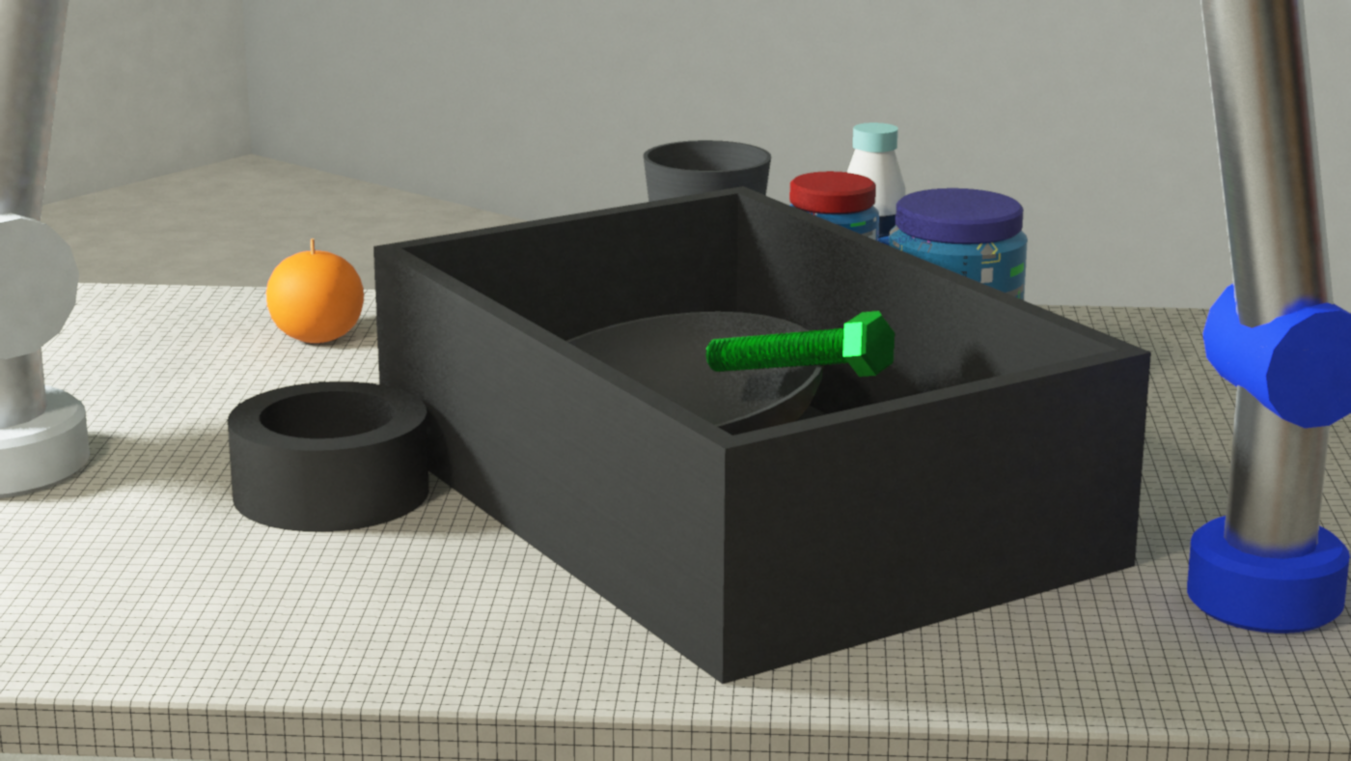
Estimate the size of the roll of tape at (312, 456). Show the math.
Actual size: about 10.8 cm
Opposite edges: (230, 461), (427, 451)
Size in pixels = sqrt((427 - 230)^2 + (461 - 451)^2) = 197 px
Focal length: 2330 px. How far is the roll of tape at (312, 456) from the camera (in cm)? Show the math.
Depth = focal length * actual size / size in pixels = 2330 * 10.8 / 197 = 127.7 cm
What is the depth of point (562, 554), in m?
1.229
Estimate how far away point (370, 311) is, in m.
1.640
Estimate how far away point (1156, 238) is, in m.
3.906
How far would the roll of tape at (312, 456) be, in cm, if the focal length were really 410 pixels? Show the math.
Depth = focal length * actual size / size in pixels = 410 * 10.8 / 197 = 22.5 cm
